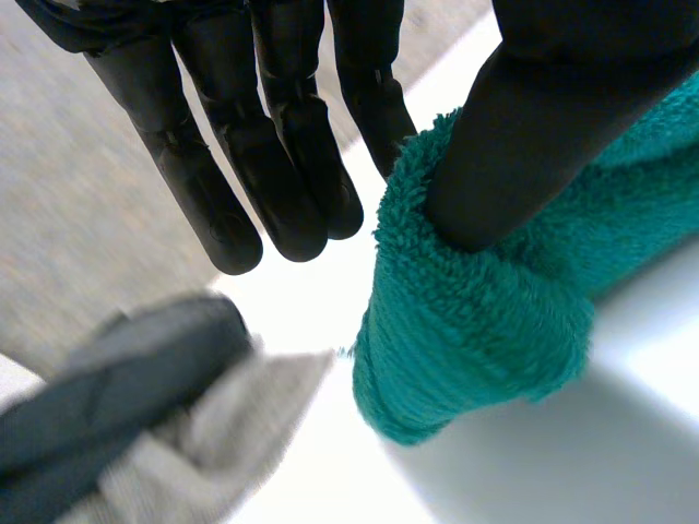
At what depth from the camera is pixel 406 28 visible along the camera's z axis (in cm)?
66.7

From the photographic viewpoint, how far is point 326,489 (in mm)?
211

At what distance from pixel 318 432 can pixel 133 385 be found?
0.482 ft

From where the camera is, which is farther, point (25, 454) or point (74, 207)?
point (74, 207)

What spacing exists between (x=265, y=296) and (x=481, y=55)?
16.44 inches

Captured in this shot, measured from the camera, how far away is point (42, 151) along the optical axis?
55.2 centimetres

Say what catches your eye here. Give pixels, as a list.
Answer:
- bunched towel (481, 329)

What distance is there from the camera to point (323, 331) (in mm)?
320

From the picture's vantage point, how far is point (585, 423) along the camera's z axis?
0.516 feet

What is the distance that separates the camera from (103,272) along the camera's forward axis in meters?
0.612

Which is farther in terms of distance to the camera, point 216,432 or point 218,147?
point 218,147

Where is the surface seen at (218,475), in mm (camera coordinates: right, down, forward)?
(-75, 120, 244)

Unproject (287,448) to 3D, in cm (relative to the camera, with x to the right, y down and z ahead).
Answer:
(-3.5, 10.3, 24.1)

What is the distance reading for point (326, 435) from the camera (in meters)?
0.237

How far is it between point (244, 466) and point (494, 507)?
0.473 feet

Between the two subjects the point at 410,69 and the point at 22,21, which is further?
the point at 410,69

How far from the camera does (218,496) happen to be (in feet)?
0.773

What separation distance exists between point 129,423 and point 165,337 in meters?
0.065
